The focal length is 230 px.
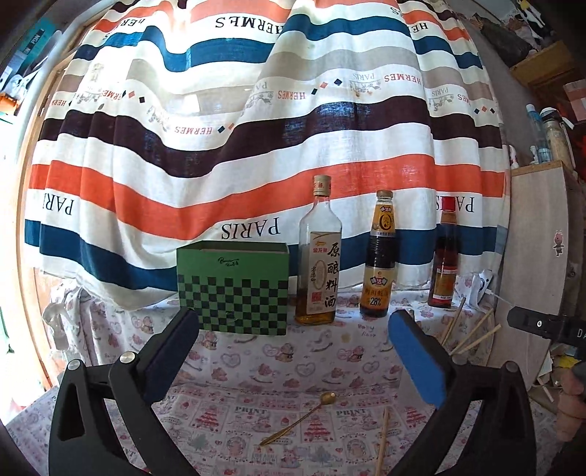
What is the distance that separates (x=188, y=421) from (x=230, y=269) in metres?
0.272

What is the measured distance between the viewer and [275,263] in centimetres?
32.3

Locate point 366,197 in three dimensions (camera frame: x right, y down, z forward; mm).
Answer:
(149, -94, 423)

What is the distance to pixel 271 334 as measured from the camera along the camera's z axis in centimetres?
33.7

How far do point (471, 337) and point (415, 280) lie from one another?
0.838ft

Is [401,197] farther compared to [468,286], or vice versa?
[468,286]

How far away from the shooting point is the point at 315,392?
1.215ft

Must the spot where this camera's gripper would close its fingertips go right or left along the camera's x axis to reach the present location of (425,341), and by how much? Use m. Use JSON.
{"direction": "right", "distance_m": 0.055}

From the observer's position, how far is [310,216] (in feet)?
1.222

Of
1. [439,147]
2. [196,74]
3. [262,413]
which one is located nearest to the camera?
[262,413]

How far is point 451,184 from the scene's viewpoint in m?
0.424

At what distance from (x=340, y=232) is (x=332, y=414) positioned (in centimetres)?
32.3

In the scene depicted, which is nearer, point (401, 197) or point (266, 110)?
point (266, 110)

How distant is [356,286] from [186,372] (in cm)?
40.5

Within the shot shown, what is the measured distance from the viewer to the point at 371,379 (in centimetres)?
38.1

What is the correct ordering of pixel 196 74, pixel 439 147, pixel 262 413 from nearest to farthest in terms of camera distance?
pixel 262 413, pixel 196 74, pixel 439 147

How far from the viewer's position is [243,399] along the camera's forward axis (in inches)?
13.34

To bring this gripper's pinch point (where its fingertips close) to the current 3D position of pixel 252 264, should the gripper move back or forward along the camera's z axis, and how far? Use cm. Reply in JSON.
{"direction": "forward", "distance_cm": 19.0}

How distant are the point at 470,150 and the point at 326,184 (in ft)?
1.208

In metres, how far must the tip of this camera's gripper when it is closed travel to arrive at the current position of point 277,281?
0.197

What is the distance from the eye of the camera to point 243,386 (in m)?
0.354

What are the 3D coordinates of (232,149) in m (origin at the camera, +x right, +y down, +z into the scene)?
(-0.101, -0.165, 0.354)

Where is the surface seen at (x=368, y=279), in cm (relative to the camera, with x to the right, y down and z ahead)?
(14.9, 6.8, 41.3)

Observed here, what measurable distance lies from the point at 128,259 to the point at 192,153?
25.3cm

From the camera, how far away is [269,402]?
33.5 centimetres

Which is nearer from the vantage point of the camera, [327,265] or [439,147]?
[327,265]

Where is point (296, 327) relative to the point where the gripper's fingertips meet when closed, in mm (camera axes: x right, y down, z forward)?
(9, 107, 237)
